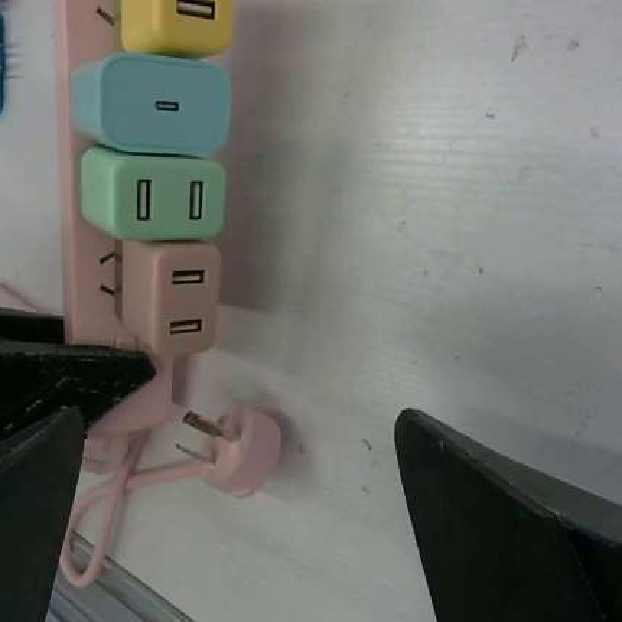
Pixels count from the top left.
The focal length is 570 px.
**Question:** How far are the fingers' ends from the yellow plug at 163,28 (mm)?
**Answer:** 113 mm

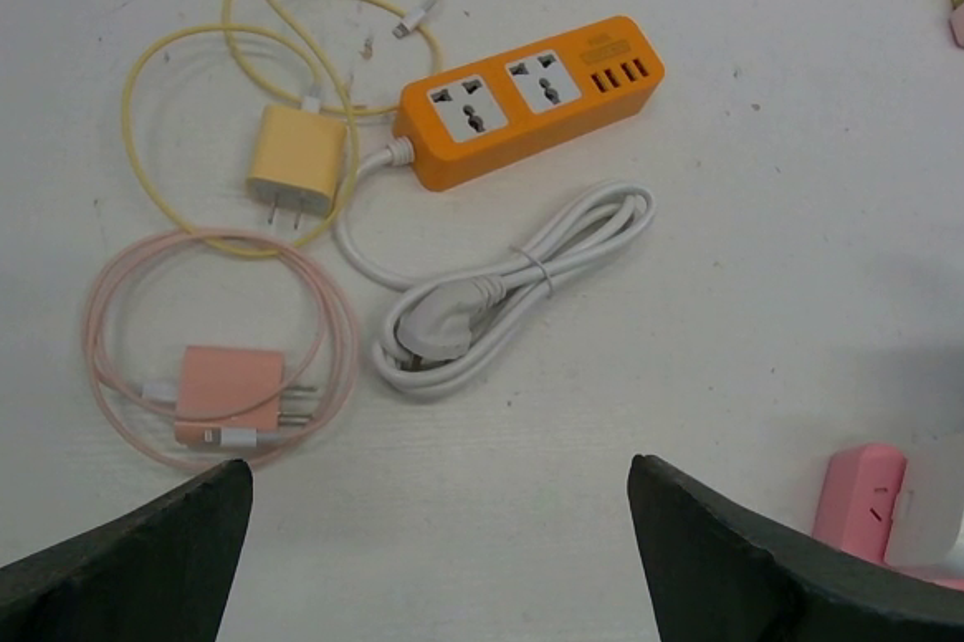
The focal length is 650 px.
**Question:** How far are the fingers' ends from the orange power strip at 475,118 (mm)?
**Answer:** 240 mm

